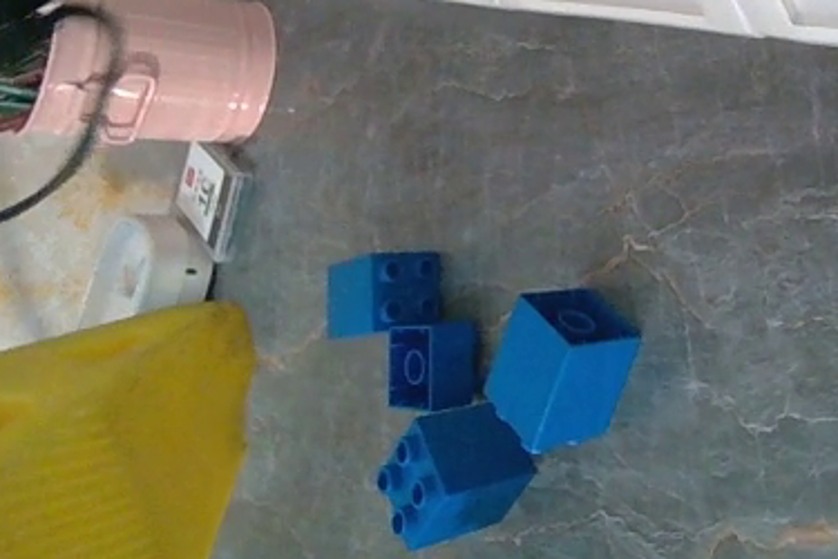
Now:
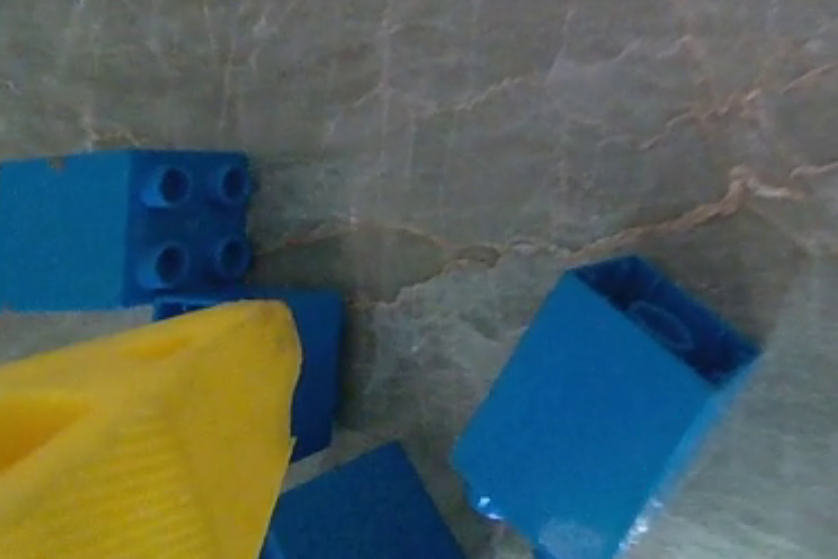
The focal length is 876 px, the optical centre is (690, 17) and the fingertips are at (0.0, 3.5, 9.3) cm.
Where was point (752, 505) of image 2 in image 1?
[641, 422]
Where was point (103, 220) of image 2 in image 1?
[364, 289]
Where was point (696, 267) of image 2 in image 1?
[612, 292]
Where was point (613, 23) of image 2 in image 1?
[573, 161]
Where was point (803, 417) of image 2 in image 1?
[660, 371]
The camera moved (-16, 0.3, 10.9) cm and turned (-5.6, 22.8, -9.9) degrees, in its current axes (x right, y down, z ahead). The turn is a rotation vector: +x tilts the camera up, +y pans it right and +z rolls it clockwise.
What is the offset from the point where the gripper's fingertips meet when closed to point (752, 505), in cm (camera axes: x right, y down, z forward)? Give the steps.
Same point in image 1: (641, 422)
Lens distortion: small
Without the rotation = (641, 422) rotated by (5.6, -22.8, 9.9) degrees = (203, 317)
Parallax in x = 203 - 752 = -549 px
Pixels from centre = 203 - 690 = -487 px
Depth = (focal length * move right - pixels from centre * move ahead) / parallax = (876 * (-16) - (-487) * 10.9) / (-549) = (-14016 - (-5308.3)) / (-549) = -8707.7 / (-549) = 15.9 cm
Right of the camera = (x - centre x) * depth / focal length = (752 - 690) * 15.9 / 876 = 1.1 cm
Down from the camera = (y - centre y) * depth / focal length = (505 - 17) * 15.9 / 876 = 8.9 cm
From the fingertips = (right, down, depth) - fingertips = (1.1, 8.9, 15.9) - (0.0, 3.5, 9.3) = (1.1, 5.4, 6.6) cm
Between the fingers? no
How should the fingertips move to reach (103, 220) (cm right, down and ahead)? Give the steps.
Same point in image 1: (364, 289)
Lens distortion: small
Without the rotation = (364, 289) rotated by (5.6, -22.8, 9.9) degrees = (-166, 151)
Parallax in x = -166 - 103 = -269 px
Pixels from centre = -166 - 690 = -856 px
Depth = (focal length * move right - pixels from centre * move ahead) / parallax = (876 * (-16) - (-856) * 10.9) / (-269) = (-14016 - (-9330.4)) / (-269) = -4685.6 / (-269) = 17.4 cm
Right of the camera: about -11.8 cm
Down from the camera: about 4.1 cm
From the fingertips = (right, down, depth) - fingertips = (-11.8, 4.1, 17.4) - (0.0, 3.5, 9.3) = (-11.8, 0.6, 8.1) cm
Between the fingers? no
